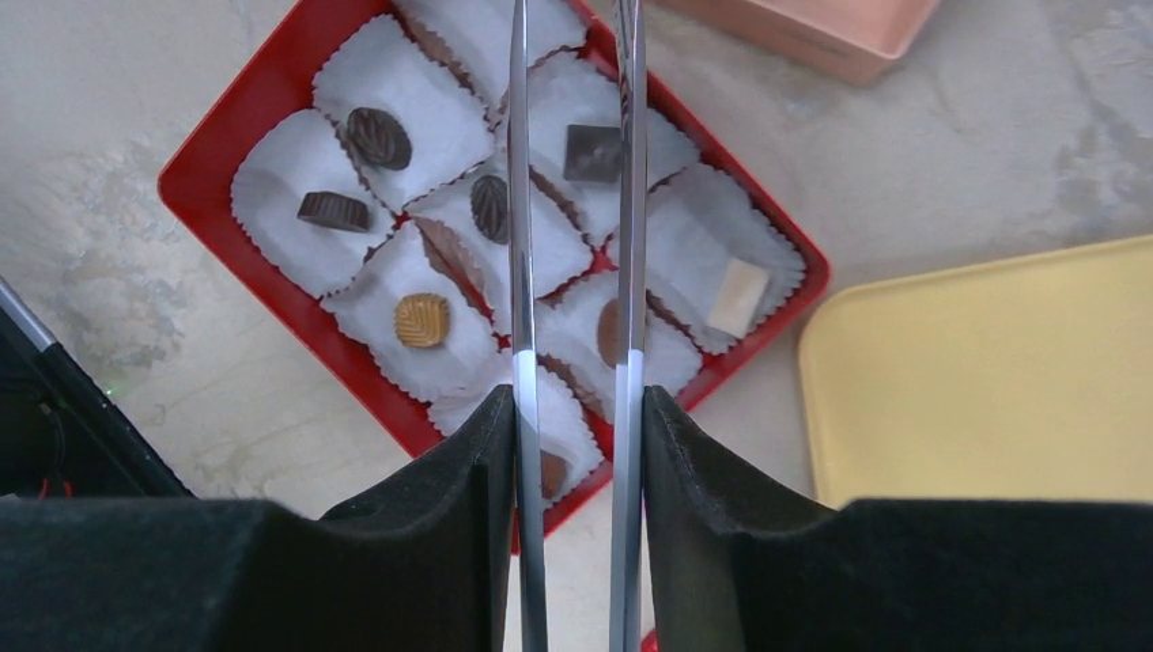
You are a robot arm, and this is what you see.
Operator: In the camera's frame, what displacement brings the red box @ x=269, y=91 to where the chocolate @ x=374, y=132 is? Give left/right, up/down and forward/back.
Robot: 4.1 cm right, then 1.1 cm down, then 2.4 cm forward
Operator: Do you think the chocolate @ x=374, y=132 is narrow enough for the gripper fingers if they open to 2.2 cm? (yes/no)
Robot: No
Operator: Determine if the yellow tray @ x=978, y=366 sits right or left of the red box @ x=269, y=91 in the picture.
Robot: Right
Operator: To get the yellow tray @ x=978, y=366 onto the chocolate @ x=374, y=132, is the required image direction down or up?
Robot: Up
